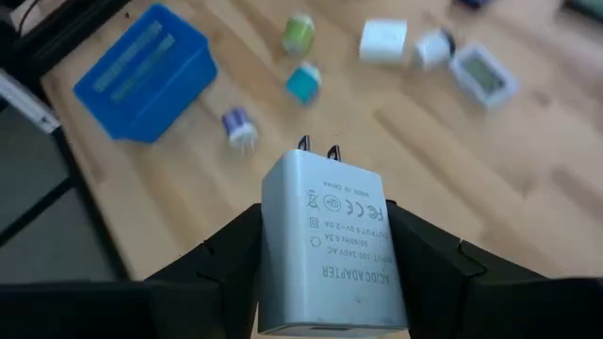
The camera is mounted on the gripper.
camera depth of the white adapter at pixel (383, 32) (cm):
32.3
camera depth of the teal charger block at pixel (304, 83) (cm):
32.9
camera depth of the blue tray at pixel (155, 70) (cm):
42.1
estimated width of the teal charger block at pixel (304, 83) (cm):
3.7
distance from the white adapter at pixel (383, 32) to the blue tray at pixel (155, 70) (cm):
30.3
